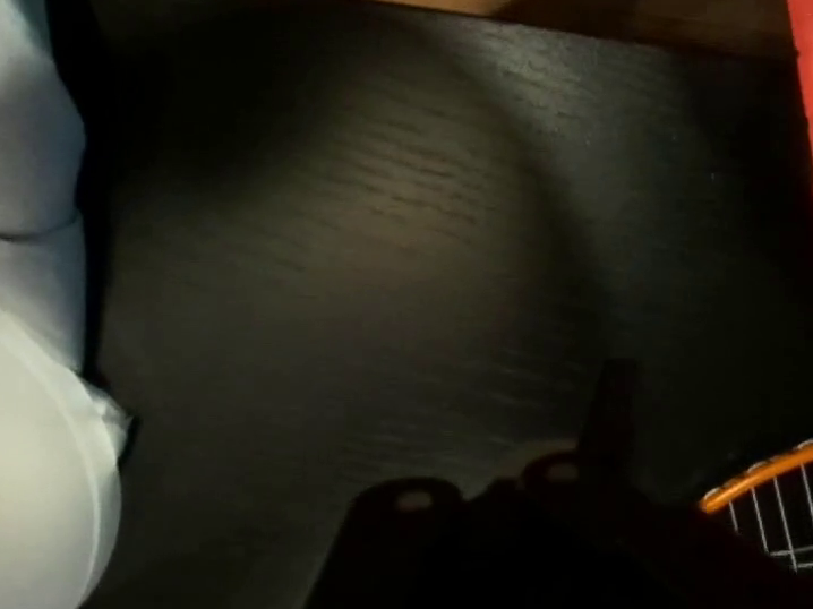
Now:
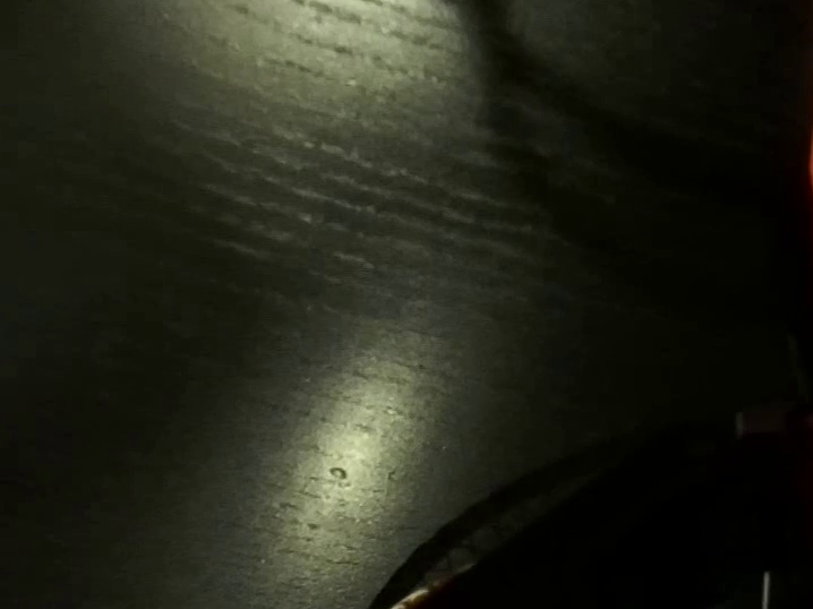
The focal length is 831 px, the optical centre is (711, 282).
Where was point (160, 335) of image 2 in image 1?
[546, 349]
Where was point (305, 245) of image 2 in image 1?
[649, 276]
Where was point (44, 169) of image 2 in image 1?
[496, 241]
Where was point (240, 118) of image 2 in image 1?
[621, 198]
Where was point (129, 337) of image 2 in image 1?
[525, 353]
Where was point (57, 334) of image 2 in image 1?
[479, 354]
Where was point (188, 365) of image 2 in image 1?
[560, 369]
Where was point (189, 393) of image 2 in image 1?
[557, 391]
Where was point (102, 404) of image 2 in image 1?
[497, 405]
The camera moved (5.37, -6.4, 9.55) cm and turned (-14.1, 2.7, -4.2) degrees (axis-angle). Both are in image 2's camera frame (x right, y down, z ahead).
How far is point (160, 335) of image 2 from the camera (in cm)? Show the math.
In image 1: (546, 349)
Lens distortion: small
Corrected for the turn = (546, 349) rotated by (14.1, -2.7, 4.2) degrees = (505, 129)
Disparity in x = 505 − 160 = 345 px
Pixels from centre = 505 − 711 = -206 px
Depth = (focal length × move right − pixels from centre × move ahead) / disparity = (831 × 5.37 − (-206) × 9.55) / 345 = (4462.47 − (-1967.3)) / 345 = 6429.77 / 345 = 18.6 cm
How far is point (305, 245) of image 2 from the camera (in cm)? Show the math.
In image 1: (649, 276)
Lens distortion: small
Corrected for the turn = (649, 276) rotated by (14.1, -2.7, 4.2) degrees = (615, 60)
Disparity in x = 615 − 305 = 310 px
Pixels from centre = 615 − 711 = -96 px
Depth = (focal length × move right − pixels from centre × move ahead) / disparity = (831 × 5.37 − (-96) × 9.55) / 310 = (4462.47 − (-916.8)) / 310 = 5379.27 / 310 = 17.4 cm
